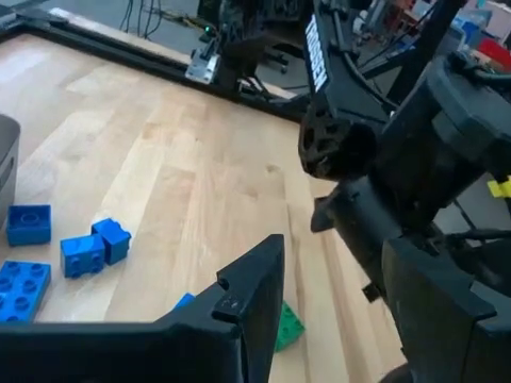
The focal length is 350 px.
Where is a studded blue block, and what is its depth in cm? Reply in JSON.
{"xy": [81, 262], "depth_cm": 30.9}
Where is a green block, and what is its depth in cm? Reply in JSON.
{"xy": [292, 329], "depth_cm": 34.4}
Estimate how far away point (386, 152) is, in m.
0.20
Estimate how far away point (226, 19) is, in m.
0.62
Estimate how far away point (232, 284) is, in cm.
7.1
